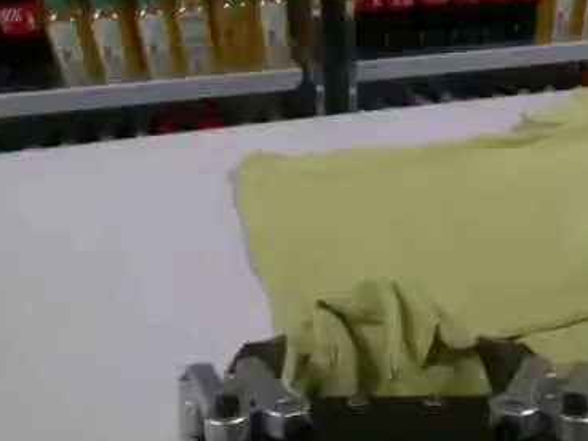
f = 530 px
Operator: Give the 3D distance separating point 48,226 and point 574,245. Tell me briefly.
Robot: Around 35.3 cm, point to point.
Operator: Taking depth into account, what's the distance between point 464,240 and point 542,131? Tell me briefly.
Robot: Roughly 21.8 cm in a straight line.
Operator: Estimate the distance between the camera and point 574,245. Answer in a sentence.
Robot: The camera is 31.3 cm from point 574,245.
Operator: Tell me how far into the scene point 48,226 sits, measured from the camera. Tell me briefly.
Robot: 38.6 cm, roughly.
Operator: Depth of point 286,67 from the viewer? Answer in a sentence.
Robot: Point 286,67 sits about 103.9 cm away.
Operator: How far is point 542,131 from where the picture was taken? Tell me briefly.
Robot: 47.9 cm or so.
